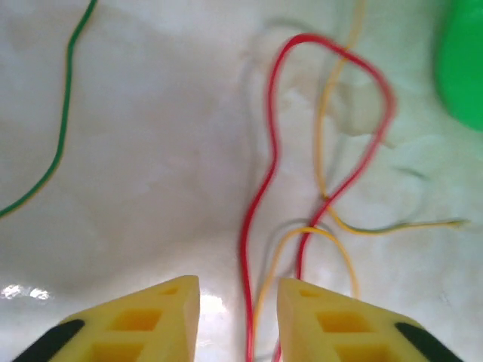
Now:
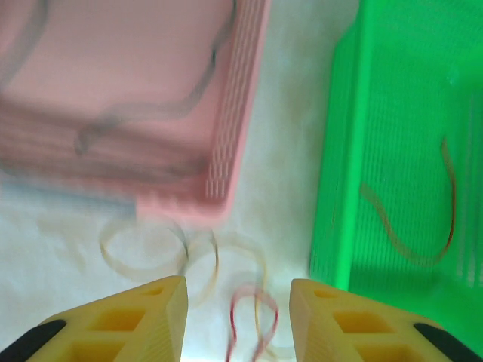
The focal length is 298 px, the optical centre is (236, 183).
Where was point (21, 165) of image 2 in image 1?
out of view
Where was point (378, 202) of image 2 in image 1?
out of view
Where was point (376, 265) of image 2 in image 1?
out of view
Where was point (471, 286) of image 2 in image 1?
out of view
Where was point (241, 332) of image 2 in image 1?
[281, 171]
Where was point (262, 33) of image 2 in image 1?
out of view
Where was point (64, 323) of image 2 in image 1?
on the gripper
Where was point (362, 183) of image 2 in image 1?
out of view
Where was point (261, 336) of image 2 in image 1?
[324, 190]
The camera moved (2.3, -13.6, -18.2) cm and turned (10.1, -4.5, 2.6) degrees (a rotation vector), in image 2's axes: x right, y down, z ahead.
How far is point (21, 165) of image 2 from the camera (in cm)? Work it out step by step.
Match in image 1: out of view, so can't triangulate
Depth ~ 24.5 cm
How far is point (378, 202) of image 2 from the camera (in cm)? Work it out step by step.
Match in image 1: out of view, so can't triangulate
Depth ~ 35.0 cm
